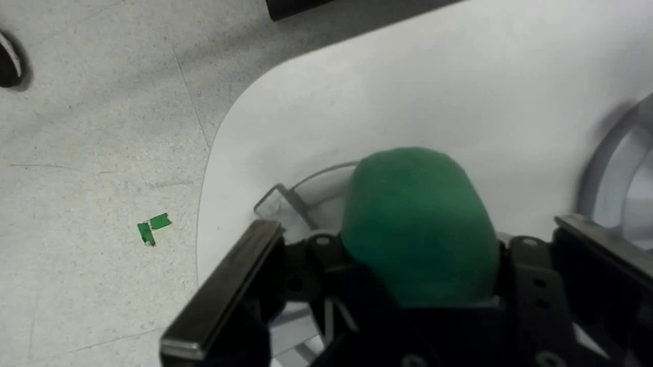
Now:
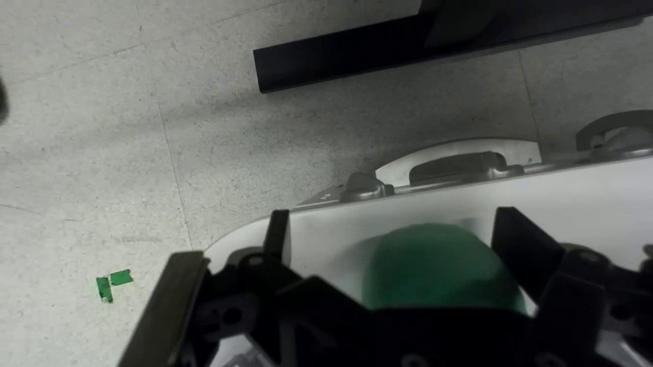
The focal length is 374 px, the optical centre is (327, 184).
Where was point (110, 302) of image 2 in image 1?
[153, 245]
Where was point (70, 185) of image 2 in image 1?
[101, 138]
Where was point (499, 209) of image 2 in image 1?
moved
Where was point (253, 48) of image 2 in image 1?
out of view
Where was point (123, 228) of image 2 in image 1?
[155, 174]
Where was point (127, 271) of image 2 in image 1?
[165, 215]
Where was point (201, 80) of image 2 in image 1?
[211, 17]
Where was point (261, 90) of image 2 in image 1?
[272, 19]
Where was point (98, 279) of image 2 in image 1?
[139, 225]
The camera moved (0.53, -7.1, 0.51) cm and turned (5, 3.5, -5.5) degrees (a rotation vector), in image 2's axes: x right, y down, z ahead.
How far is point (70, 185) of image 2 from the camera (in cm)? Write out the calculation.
Same point in image 1: (101, 138)
Lens distortion: small
Without the rotation = (101, 138) rotated by (-5, -3.5, 5.5) degrees = (75, 147)
Parallax in y = 147 - 185 = -38 px
Pixels from centre = 147 - 184 = -37 px
Depth = (focal length * move down - pixels from centre * move ahead) / parallax = (374 * (-7.1) - (-37) * 0.51) / (-38) = (-2655.4 - (-18.87)) / (-38) = -2636.53 / (-38) = 69.4 cm
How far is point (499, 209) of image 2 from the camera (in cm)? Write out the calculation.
Same point in image 1: it moved, so can't triangulate
Depth: about 15.9 cm
